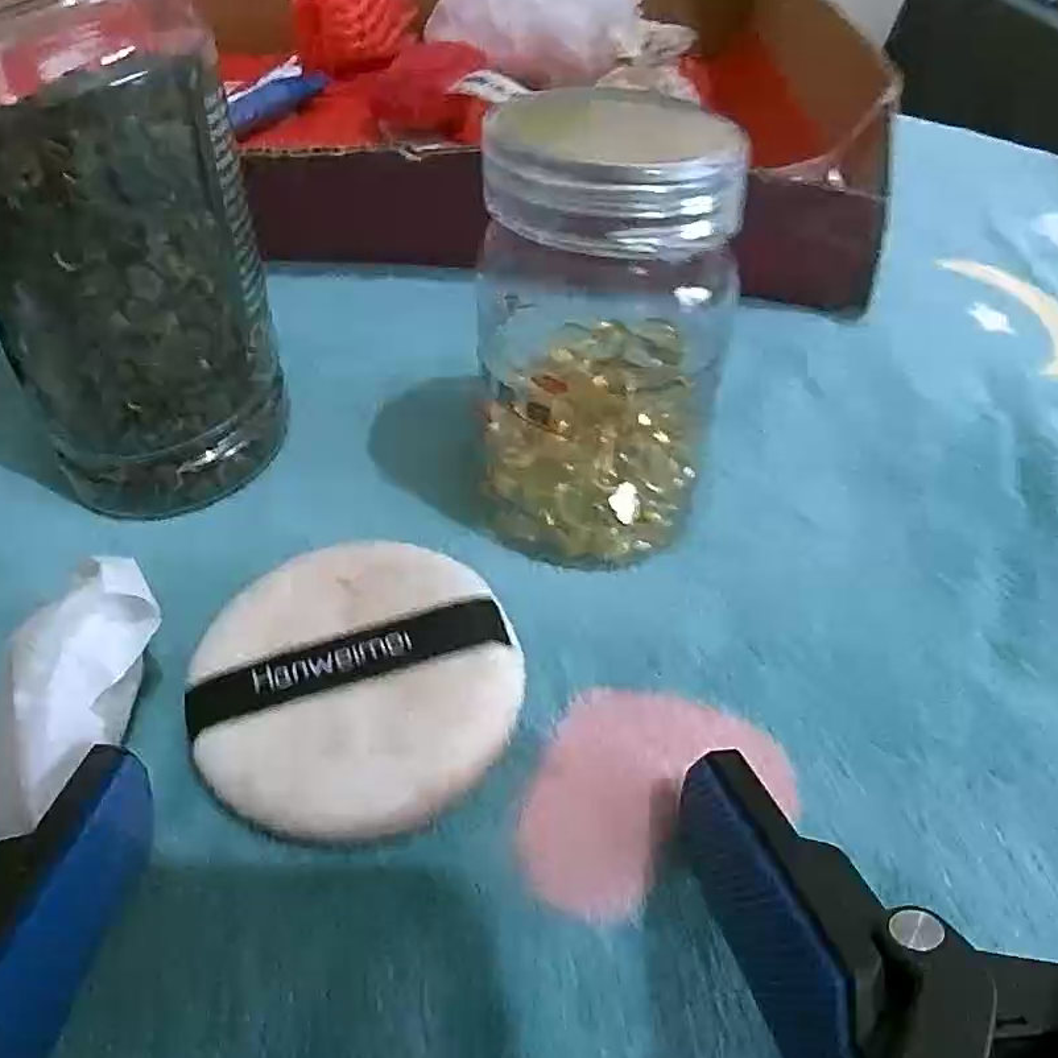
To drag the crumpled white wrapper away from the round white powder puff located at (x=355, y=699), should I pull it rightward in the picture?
No.
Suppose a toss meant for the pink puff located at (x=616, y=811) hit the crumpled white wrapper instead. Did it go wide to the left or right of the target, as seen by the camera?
Left.
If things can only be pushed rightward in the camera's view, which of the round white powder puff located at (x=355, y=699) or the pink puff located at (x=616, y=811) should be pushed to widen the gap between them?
The pink puff.
